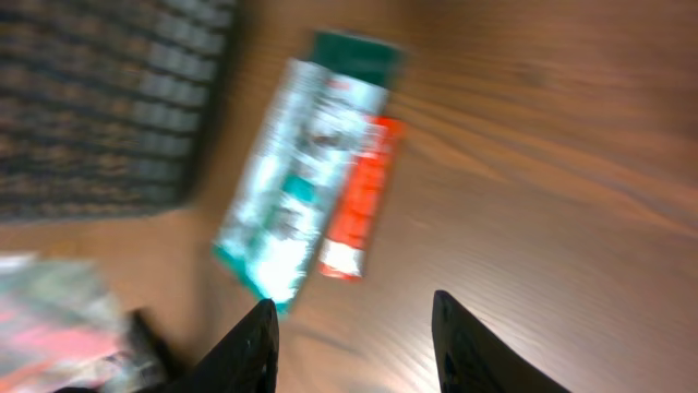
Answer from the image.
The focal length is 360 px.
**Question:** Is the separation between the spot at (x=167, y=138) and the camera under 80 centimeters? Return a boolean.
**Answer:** true

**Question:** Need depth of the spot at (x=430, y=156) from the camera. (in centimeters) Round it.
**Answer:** approximately 29 centimeters

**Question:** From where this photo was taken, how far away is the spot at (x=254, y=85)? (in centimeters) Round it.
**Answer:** approximately 47 centimeters

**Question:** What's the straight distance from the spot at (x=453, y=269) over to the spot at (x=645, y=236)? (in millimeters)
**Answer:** approximately 119 millimeters

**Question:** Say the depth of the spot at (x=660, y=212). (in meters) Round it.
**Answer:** approximately 0.20 meters

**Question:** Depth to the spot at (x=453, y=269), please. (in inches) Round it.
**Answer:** approximately 11 inches

